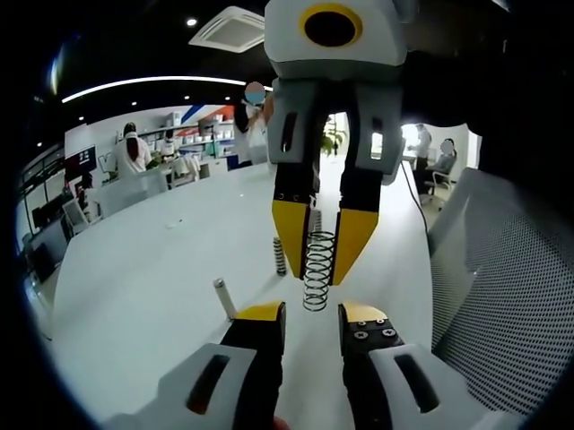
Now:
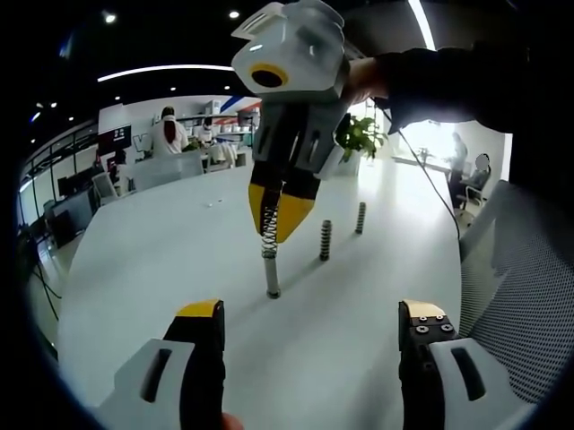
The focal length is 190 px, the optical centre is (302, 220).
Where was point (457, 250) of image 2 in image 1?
[426, 244]
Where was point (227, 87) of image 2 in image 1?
[187, 97]
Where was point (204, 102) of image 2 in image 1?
[165, 114]
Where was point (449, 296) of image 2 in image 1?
[419, 295]
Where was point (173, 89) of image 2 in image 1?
[134, 103]
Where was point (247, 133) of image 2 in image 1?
[209, 142]
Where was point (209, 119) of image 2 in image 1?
[170, 132]
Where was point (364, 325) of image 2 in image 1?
[329, 340]
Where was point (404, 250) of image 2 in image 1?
[368, 252]
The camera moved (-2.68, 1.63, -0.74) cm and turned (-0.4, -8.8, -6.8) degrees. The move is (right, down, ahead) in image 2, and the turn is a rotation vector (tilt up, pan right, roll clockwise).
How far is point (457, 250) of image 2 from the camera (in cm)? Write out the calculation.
Match in image 1: (426, 244)
Lens distortion: too large to triangulate
Depth by eye ≈ 28.3 cm
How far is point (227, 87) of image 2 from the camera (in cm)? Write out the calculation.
Match in image 1: (187, 97)
Lens distortion: too large to triangulate
Depth by eye ≈ 327.7 cm
